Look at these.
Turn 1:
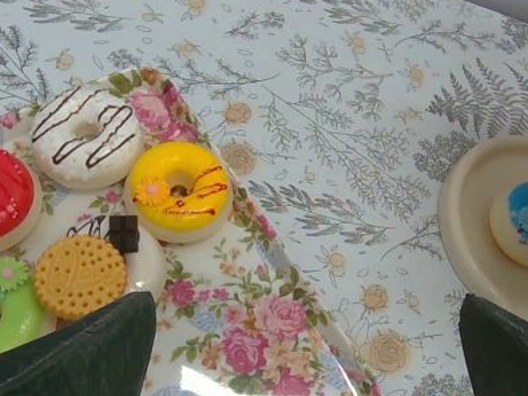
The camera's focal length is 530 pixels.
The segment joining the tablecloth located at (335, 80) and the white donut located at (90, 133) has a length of 8in.
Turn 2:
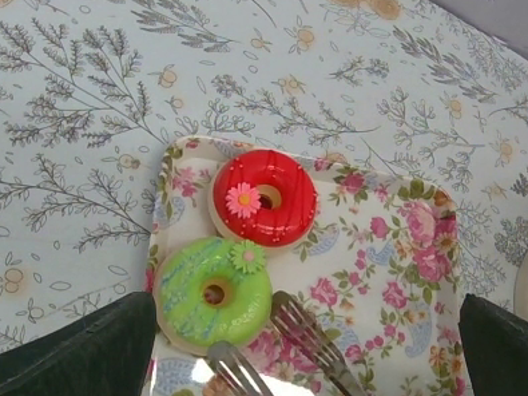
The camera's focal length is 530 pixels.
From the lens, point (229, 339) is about 11in away.
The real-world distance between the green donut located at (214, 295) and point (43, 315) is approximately 4in.
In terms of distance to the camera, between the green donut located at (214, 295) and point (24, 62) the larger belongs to point (24, 62).
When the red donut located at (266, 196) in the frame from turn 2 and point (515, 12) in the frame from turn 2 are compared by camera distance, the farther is point (515, 12) in the frame from turn 2.
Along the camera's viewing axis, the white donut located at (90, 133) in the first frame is 14in out.
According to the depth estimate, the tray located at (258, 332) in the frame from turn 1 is 13in from the camera.
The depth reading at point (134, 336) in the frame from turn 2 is 5in.
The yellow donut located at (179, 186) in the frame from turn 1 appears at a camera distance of 14in.
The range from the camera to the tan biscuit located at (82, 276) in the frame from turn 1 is 11in.
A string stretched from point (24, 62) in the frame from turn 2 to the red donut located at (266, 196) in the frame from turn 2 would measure 7in.
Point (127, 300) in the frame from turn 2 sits 5in from the camera.
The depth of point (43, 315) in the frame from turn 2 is 12in.
